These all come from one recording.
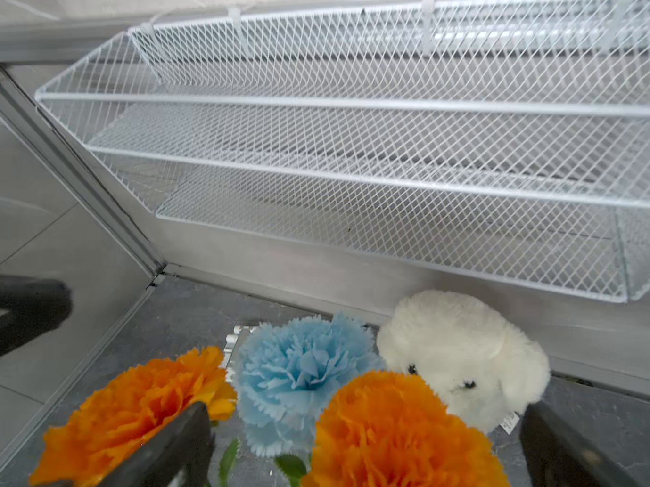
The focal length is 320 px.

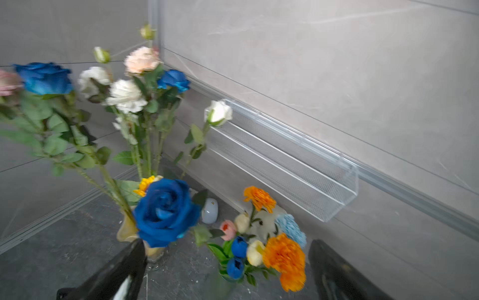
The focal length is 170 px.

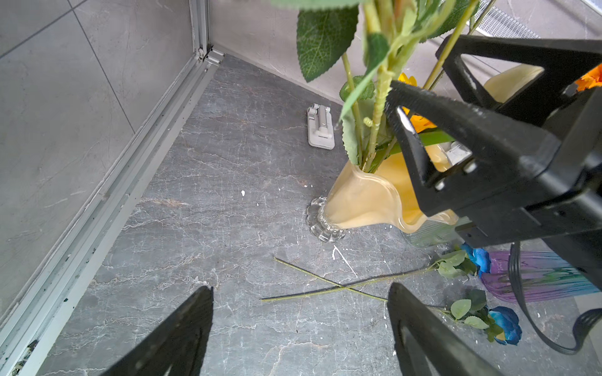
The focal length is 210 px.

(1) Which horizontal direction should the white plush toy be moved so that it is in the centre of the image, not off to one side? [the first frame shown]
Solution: left
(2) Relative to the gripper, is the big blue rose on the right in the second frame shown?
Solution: no
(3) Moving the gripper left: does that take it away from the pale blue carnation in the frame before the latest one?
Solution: yes
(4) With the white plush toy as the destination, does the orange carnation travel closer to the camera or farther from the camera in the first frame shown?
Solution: farther
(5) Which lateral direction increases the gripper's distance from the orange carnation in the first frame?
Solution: right
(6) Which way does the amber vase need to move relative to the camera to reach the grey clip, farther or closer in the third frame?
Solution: farther
